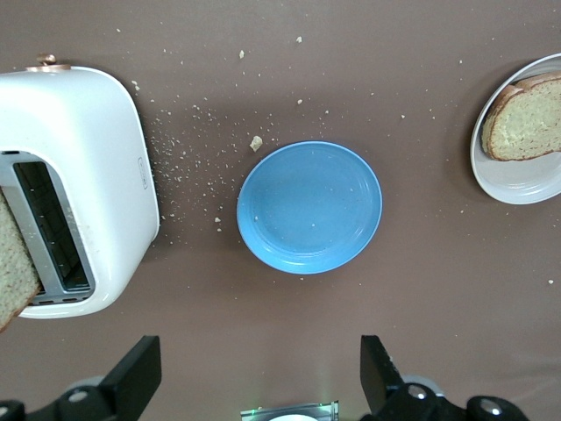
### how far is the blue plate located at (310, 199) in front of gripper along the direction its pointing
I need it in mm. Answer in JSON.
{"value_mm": 314}

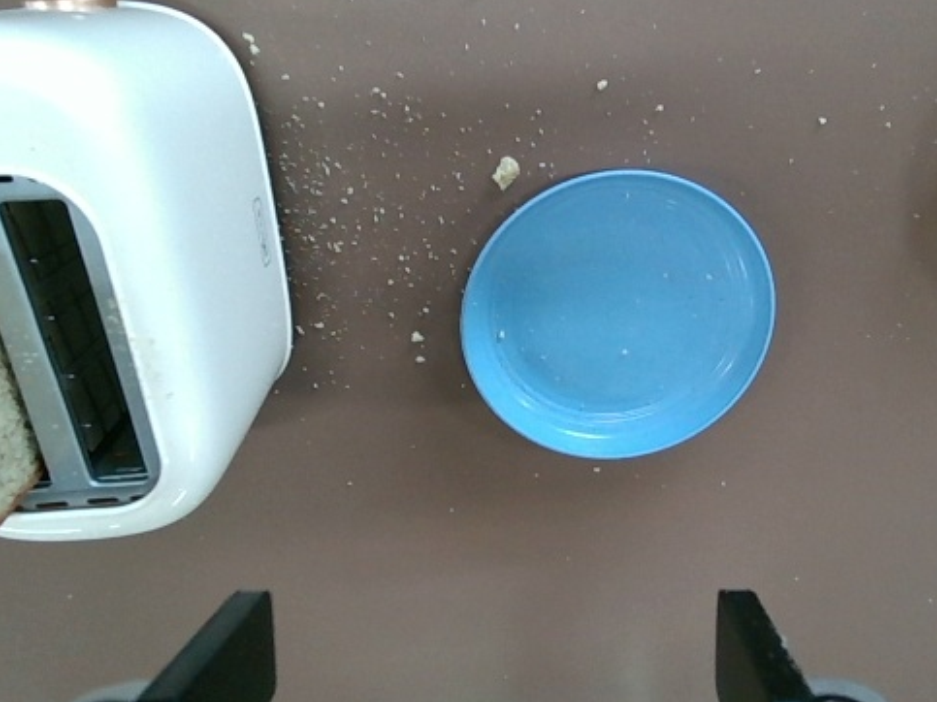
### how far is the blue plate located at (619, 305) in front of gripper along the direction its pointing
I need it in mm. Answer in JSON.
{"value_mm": 326}

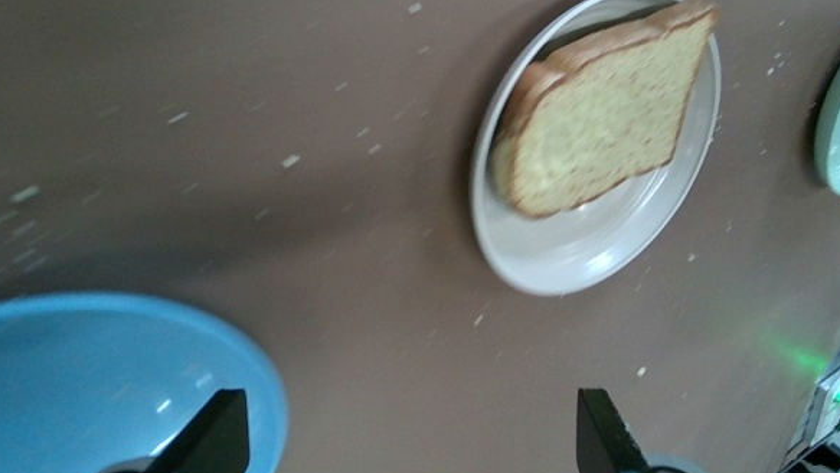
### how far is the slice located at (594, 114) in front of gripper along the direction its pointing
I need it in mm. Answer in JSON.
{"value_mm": 158}

